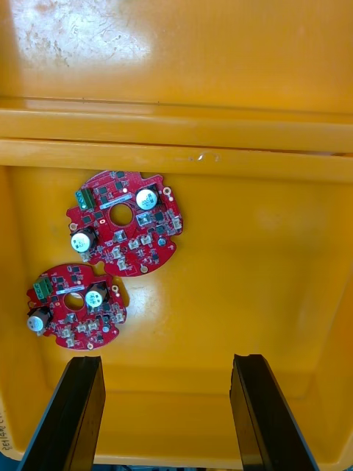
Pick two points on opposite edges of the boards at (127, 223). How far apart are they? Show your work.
True size ≈ 9.2 cm
Endpoints: (71, 221), (182, 226)
Size in pixels = √((182 − 71)² + (226 − 221)²) = 111 px
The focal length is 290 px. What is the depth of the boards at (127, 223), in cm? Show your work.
Distance = focal length × true size ÷ size in pixels = 290 × 9.2 ÷ 111 = 24.0 cm
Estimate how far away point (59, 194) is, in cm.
23.9
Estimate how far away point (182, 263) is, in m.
0.262
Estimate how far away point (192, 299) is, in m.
0.278
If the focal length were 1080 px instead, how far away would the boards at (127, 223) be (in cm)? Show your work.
Distance = focal length × true size ÷ size in pixels = 1080 × 9.2 ÷ 111 = 89.5 cm
